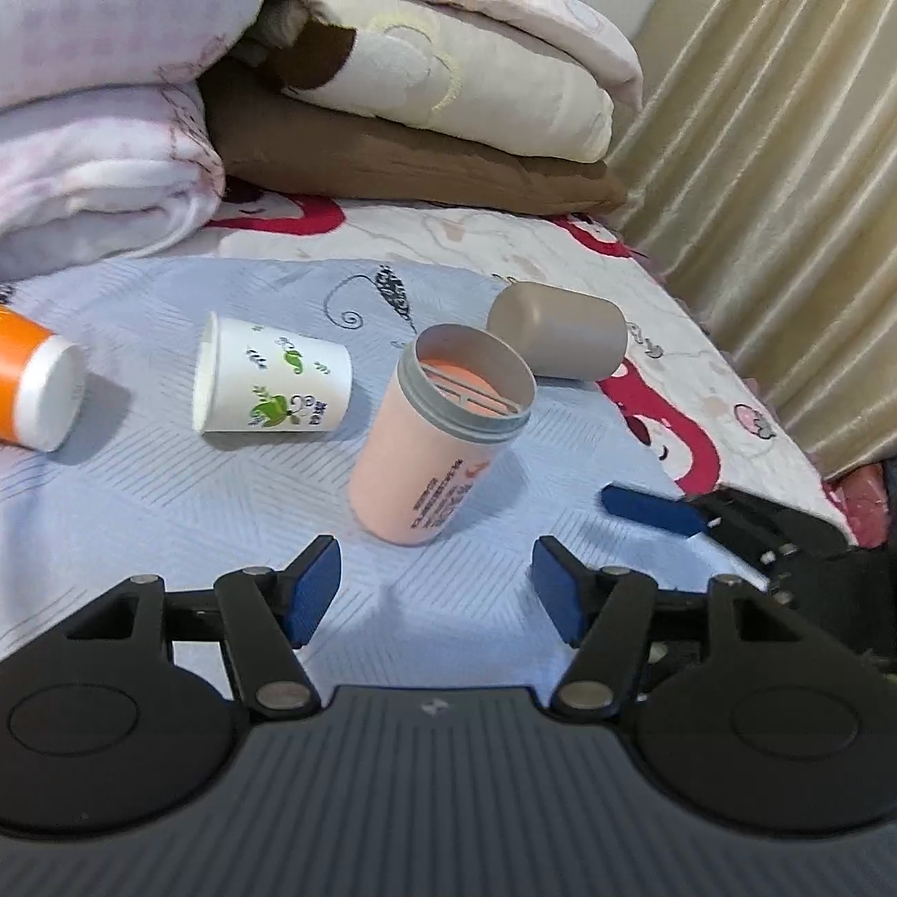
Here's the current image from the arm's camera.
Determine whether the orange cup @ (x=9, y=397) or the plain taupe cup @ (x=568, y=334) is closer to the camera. orange cup
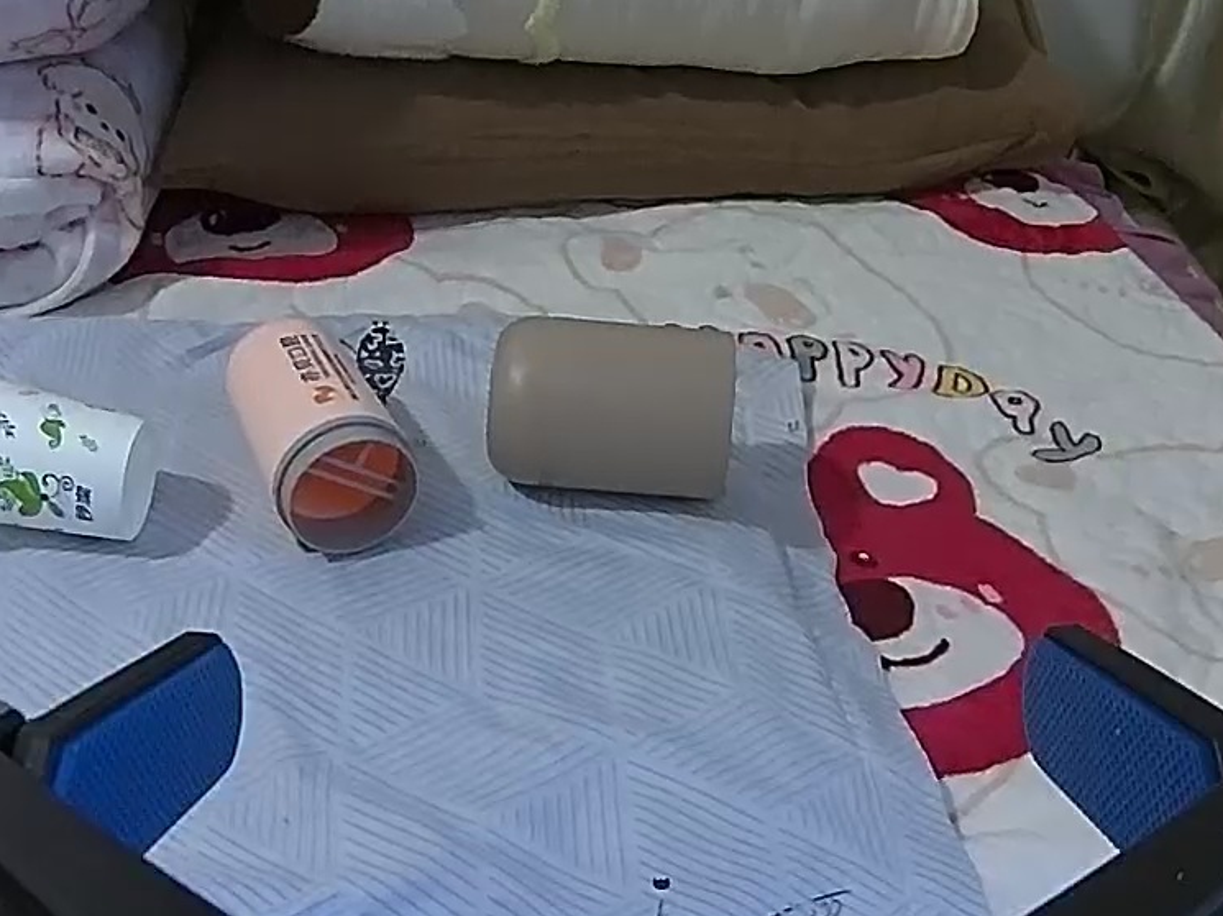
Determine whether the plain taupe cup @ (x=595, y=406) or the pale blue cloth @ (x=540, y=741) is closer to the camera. pale blue cloth
